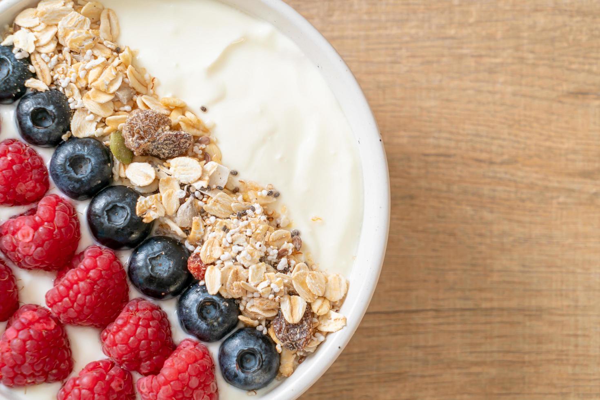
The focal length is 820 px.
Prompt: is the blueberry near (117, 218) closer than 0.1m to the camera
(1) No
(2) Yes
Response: (1) No

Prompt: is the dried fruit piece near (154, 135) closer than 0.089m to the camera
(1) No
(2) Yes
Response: (1) No

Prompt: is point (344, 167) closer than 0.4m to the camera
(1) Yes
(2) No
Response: (1) Yes

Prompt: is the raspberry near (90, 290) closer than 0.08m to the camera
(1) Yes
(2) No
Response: (2) No

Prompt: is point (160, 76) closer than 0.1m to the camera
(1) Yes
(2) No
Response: (2) No

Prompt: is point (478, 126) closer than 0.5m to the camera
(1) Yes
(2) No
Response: (1) Yes

